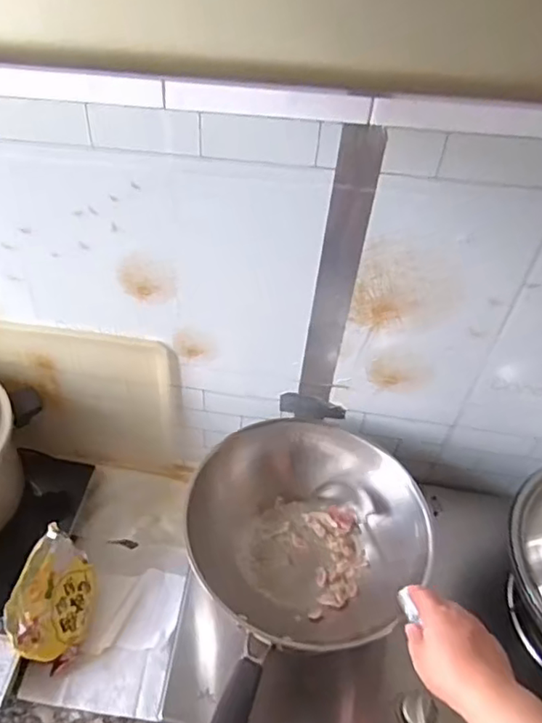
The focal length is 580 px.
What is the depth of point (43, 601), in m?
0.73
